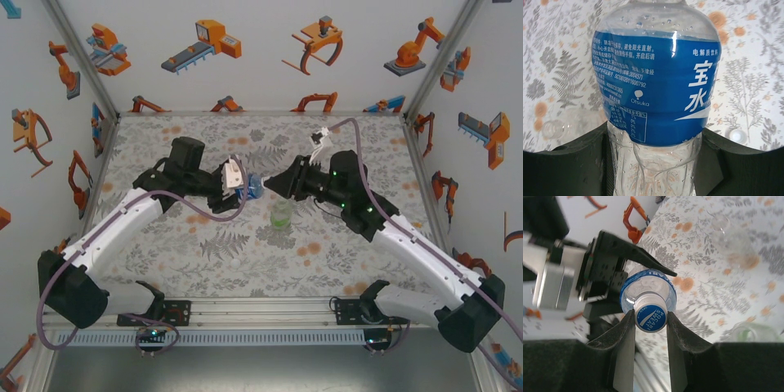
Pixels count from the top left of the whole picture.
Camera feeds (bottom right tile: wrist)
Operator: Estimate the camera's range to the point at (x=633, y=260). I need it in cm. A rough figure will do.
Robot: 21 centimeters
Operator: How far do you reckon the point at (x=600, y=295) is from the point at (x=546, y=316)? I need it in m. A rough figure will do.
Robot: 0.62 meters
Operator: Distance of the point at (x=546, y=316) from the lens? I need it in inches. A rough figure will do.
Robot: 28 inches
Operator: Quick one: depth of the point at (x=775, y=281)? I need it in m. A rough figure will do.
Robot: 0.34 meters
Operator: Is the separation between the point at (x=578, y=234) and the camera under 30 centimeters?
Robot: no
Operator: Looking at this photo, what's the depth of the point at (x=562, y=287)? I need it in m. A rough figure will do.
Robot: 0.14 meters
